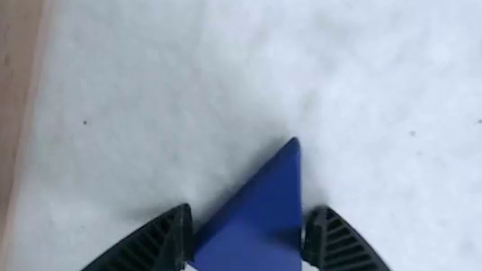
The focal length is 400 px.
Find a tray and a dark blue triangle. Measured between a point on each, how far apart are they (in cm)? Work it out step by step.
Tray: pixel (13, 168), depth ≈ 10.2 cm
Dark blue triangle: pixel (260, 254), depth ≈ 11.4 cm
Gap in the image plane ≈ 6.8 cm
Depth gap = 11.4 − 10.2 = 1.2 cm
Straight-line distance = √(gap in the image plane² + depth gap²) = √(6.8² + 1.2²) = 6.9 cm
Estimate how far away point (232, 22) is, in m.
0.091
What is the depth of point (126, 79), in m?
0.098
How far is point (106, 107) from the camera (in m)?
0.102
